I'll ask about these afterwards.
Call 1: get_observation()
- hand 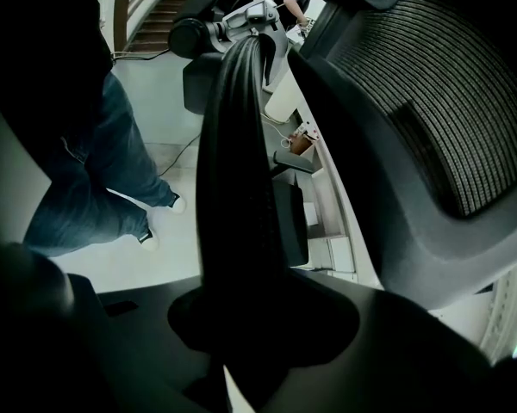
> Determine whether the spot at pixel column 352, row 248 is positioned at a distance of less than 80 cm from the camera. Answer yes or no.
yes
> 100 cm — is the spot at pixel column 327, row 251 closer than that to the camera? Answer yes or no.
yes
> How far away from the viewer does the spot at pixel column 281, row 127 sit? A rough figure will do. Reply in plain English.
123 cm, roughly.
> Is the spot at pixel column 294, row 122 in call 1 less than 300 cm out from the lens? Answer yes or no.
yes
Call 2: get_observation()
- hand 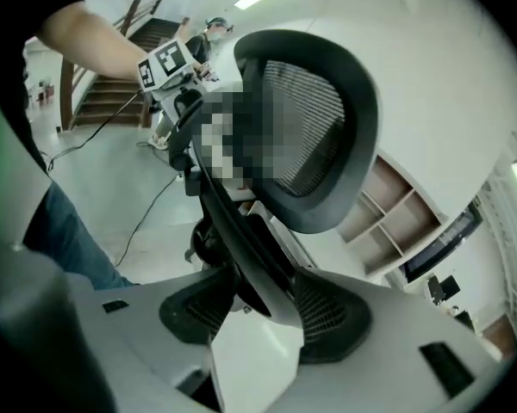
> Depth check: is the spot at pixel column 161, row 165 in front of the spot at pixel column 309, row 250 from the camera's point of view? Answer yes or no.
no
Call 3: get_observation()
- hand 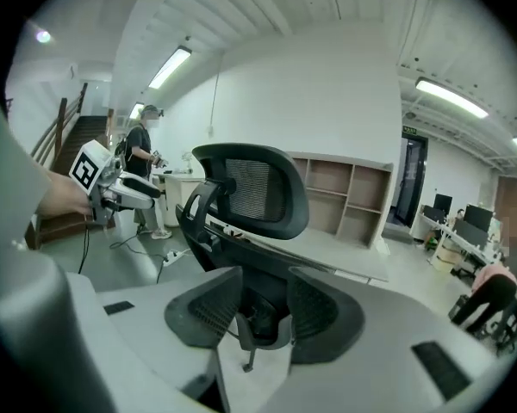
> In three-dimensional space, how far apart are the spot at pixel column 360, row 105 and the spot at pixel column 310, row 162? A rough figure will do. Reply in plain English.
Just about 63 cm.
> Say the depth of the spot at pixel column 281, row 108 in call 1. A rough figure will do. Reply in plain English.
The depth is 107 cm.
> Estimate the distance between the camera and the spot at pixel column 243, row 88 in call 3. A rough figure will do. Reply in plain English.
Approximately 122 cm.
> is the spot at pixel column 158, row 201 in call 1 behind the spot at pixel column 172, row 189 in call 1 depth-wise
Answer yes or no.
no
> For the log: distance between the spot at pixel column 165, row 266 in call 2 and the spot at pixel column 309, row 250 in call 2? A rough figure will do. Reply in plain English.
About 102 cm.
